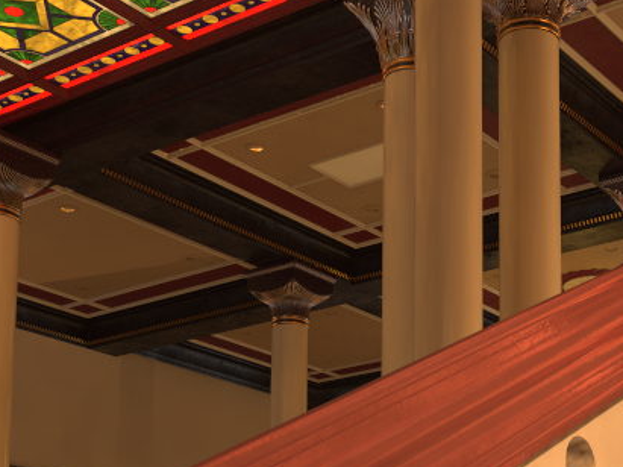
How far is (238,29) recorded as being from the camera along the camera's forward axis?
9.72 meters

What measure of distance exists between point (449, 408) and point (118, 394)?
52.0ft

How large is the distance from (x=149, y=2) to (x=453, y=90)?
317 cm

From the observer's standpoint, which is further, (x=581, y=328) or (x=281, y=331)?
(x=281, y=331)

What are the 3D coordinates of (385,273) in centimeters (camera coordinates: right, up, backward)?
(43, -23, -802)

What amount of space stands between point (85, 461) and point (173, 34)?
23.9 feet

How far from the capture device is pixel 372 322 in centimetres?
1603

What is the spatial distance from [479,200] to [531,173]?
2.49 ft

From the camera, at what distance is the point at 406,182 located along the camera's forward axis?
26.7 feet

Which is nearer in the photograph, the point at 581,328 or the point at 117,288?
the point at 581,328

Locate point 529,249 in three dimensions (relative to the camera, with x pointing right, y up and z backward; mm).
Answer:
(1198, -73, -7412)

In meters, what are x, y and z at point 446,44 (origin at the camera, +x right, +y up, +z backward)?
(0.68, 0.94, -7.12)

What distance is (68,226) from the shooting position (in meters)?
13.4

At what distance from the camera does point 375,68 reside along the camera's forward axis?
962 cm

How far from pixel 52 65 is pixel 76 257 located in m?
4.12

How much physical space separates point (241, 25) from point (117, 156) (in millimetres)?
1953

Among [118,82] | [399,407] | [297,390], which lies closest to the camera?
[399,407]

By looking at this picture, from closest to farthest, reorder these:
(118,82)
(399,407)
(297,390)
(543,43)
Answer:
(399,407)
(543,43)
(118,82)
(297,390)

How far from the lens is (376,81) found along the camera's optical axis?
412 inches

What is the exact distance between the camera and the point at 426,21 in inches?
284

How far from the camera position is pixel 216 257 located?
1409 centimetres

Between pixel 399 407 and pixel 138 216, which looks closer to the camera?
pixel 399 407

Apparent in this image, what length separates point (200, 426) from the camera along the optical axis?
17.4 m
